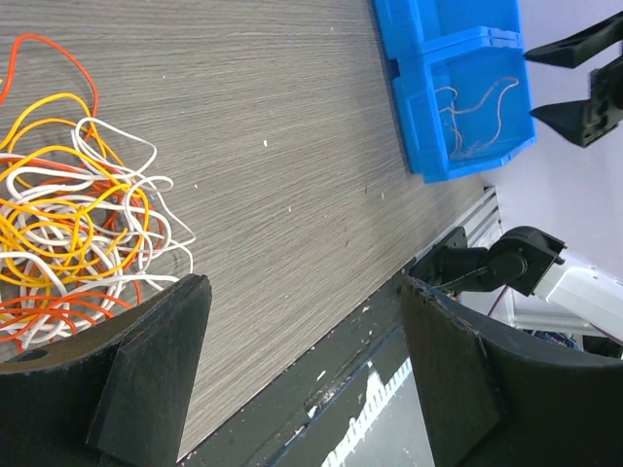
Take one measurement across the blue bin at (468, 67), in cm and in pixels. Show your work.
True size ≈ 14.8 cm
Opposite edges: (453, 45), (478, 171)
Size in pixels = √((478 - 453)² + (171 - 45)²) = 128 px
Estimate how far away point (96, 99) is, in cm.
22.8
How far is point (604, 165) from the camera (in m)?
0.65
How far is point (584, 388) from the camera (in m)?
0.05
